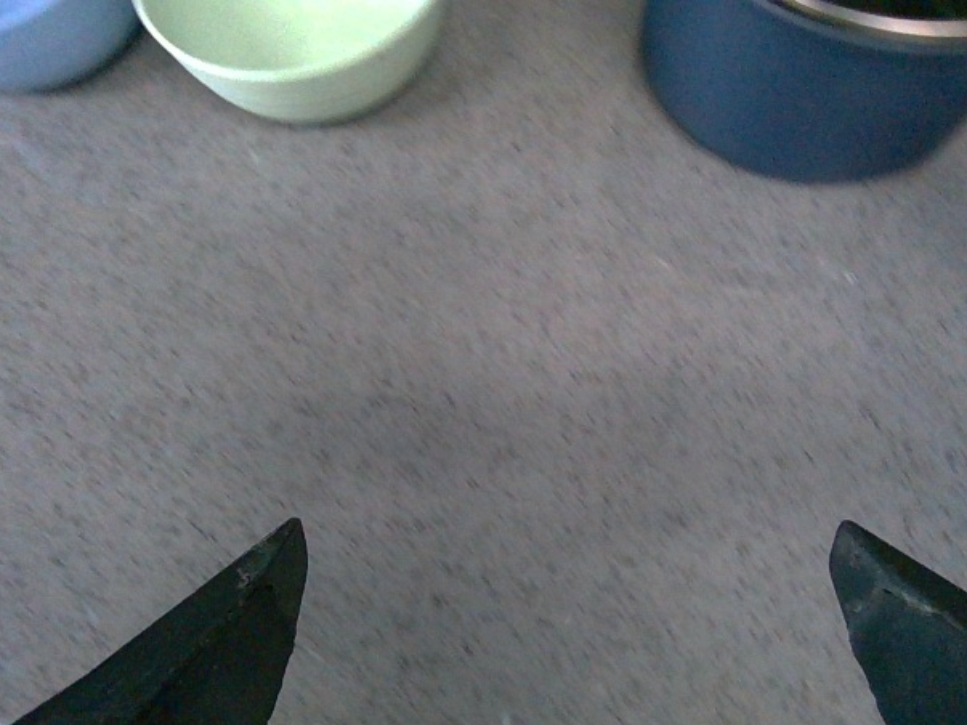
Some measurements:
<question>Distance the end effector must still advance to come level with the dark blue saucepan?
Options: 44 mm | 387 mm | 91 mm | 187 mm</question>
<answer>187 mm</answer>
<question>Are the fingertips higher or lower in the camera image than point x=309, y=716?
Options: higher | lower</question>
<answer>higher</answer>
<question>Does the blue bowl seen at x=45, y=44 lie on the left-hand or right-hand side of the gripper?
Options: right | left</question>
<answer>left</answer>
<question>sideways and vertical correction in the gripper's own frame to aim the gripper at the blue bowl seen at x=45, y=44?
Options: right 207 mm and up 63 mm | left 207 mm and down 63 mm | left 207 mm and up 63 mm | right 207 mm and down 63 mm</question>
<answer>left 207 mm and up 63 mm</answer>
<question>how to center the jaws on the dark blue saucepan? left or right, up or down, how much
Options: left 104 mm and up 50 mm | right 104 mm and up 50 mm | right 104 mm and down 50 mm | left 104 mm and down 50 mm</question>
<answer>right 104 mm and up 50 mm</answer>
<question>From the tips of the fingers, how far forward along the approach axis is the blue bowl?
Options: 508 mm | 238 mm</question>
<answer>238 mm</answer>
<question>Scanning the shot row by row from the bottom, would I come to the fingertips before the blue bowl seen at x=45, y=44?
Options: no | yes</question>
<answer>yes</answer>
